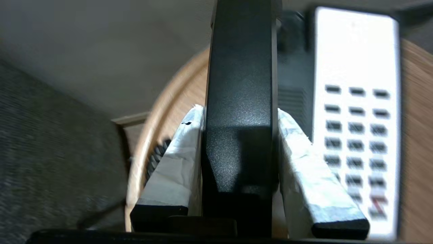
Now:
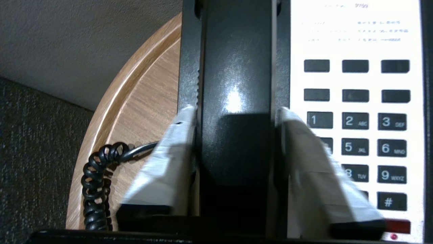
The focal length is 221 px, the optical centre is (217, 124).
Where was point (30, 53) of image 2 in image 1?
[67, 51]
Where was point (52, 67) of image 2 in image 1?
[79, 65]
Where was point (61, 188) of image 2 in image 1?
[71, 180]
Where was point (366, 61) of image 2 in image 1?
[363, 89]
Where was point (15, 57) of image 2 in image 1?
[53, 54]
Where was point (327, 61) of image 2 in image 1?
[339, 86]
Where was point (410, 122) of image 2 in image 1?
[390, 132]
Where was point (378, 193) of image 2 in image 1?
[368, 177]
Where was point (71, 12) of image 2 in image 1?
[116, 22]
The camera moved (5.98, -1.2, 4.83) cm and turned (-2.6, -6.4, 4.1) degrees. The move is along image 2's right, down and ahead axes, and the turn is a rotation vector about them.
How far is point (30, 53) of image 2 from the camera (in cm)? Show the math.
Same point in image 1: (67, 51)
Lens distortion: small
With the camera's turn undone = (67, 51) rotated by (2.6, 6.4, -4.1) degrees = (94, 55)
Shift in x = 94 - 30 = 64 px
Pixels from centre = 94 - 217 = -123 px
Depth = (focal length · move right - pixels from centre · move ahead) / shift = (221 · 5.98 - (-123) · 4.83) / 64 = (1321.58 - (-594.09)) / 64 = 1915.67 / 64 = 29.9 cm
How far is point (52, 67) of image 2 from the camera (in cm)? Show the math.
Same point in image 1: (79, 65)
Lens distortion: small
With the camera's turn undone = (79, 65) rotated by (2.6, 6.4, -4.1) degrees = (106, 67)
Shift in x = 106 - 52 = 54 px
Pixels from centre = 106 - 217 = -111 px
Depth = (focal length · move right - pixels from centre · move ahead) / shift = (221 · 5.98 - (-111) · 4.83) / 54 = (1321.58 - (-536.13)) / 54 = 1857.71 / 54 = 34.4 cm
